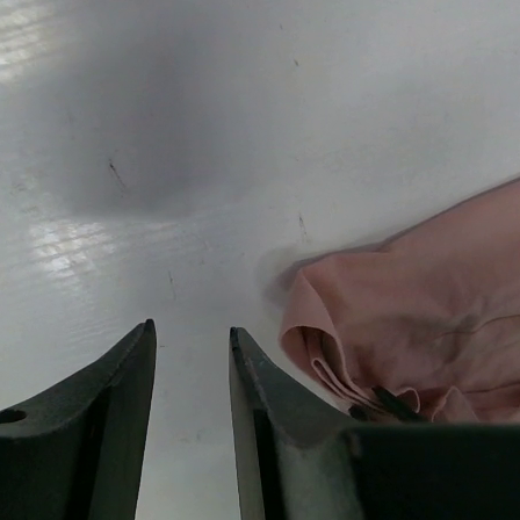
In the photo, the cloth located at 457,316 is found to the right of the gripper.
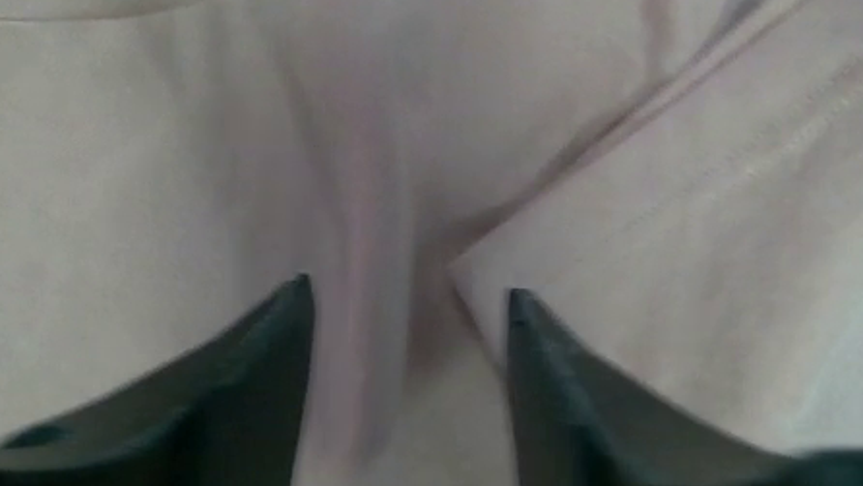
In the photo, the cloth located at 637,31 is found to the right of the gripper.
